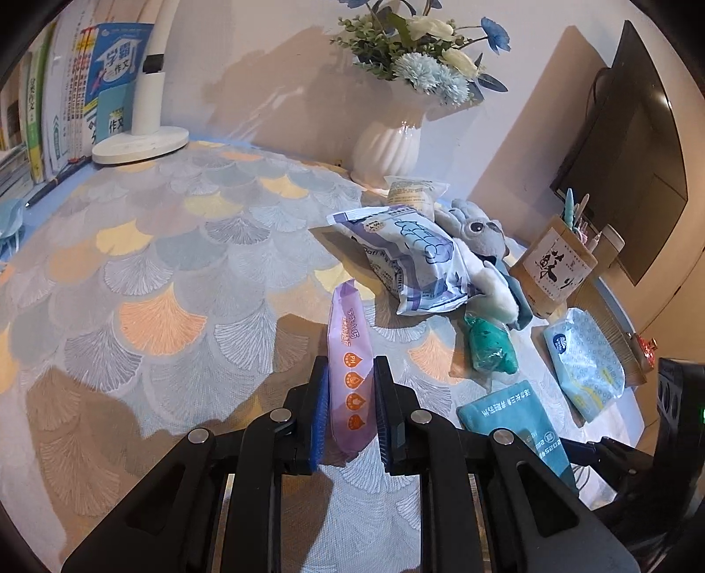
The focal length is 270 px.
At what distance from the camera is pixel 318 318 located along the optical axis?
175 mm

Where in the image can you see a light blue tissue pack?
(586, 366)

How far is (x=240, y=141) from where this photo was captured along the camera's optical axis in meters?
0.370

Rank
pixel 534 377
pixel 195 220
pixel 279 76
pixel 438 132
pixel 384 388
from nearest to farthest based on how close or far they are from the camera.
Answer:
pixel 384 388, pixel 195 220, pixel 534 377, pixel 279 76, pixel 438 132

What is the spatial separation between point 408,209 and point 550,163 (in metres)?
0.494

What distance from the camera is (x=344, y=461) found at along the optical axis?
117mm

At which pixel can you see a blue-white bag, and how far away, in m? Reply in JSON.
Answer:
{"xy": [410, 255], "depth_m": 0.192}

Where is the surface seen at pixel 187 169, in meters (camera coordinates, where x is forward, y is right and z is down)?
(0.241, -0.182, -0.139)

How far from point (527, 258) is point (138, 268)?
0.419 metres

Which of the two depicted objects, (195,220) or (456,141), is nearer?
(195,220)

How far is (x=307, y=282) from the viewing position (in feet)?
0.636

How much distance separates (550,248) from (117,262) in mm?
437

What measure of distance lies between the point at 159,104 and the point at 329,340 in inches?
16.84

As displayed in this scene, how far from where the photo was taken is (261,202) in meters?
0.242

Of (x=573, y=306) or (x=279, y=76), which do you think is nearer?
(x=279, y=76)

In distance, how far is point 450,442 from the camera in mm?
64

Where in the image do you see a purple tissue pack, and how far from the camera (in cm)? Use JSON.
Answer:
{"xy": [350, 375], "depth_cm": 11.3}

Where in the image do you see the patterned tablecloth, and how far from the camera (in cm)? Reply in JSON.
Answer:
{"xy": [176, 286], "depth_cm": 14.7}

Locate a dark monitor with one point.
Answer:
(635, 154)

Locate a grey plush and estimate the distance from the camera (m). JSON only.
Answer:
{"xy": [480, 228], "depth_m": 0.306}

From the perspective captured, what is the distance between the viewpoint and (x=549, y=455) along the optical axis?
5.31 inches

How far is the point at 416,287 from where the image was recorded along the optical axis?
0.618 ft

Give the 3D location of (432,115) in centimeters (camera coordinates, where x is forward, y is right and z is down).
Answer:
(37.2, 14.2, -30.4)
